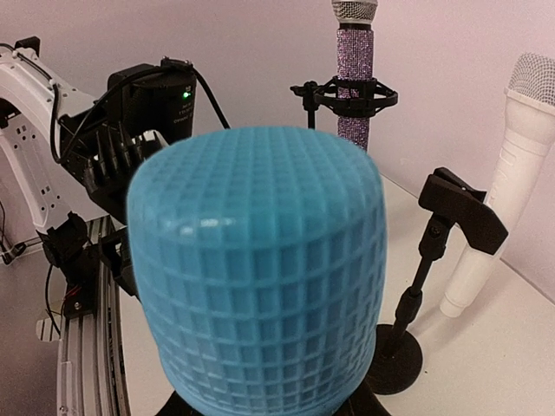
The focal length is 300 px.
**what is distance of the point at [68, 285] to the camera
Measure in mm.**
479mm

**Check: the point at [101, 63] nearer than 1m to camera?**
yes

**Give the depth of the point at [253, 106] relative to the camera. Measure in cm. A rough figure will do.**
68cm

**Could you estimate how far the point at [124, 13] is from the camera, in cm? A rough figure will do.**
46cm

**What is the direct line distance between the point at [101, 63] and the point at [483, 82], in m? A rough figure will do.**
0.77m

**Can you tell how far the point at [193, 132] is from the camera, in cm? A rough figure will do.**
65cm

